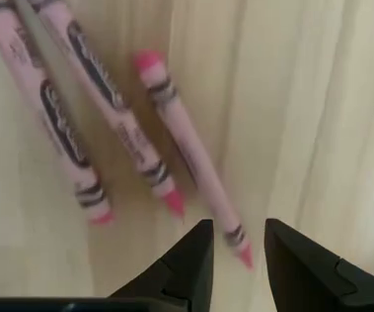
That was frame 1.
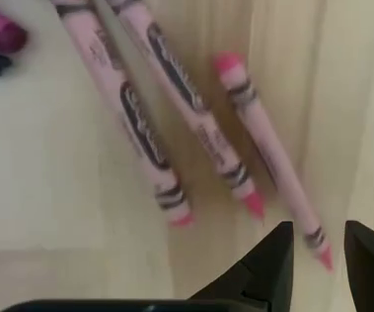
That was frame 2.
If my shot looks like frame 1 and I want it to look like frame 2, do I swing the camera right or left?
left

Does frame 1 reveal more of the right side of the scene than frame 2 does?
yes

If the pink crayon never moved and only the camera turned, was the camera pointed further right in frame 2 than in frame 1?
no

